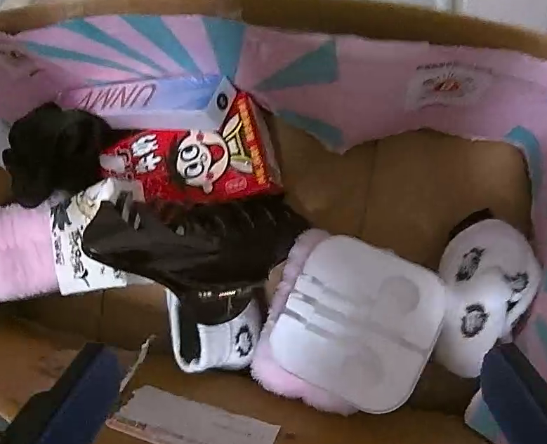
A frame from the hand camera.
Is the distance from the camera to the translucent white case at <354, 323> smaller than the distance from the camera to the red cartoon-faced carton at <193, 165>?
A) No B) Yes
B) Yes
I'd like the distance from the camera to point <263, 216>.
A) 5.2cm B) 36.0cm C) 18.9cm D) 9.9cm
C) 18.9cm
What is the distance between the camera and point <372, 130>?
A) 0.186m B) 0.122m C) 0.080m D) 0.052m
A) 0.186m
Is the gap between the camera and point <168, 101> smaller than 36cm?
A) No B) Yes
B) Yes
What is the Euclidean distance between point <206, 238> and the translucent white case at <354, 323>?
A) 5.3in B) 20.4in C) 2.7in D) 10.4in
C) 2.7in
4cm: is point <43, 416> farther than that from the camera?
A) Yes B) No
A) Yes
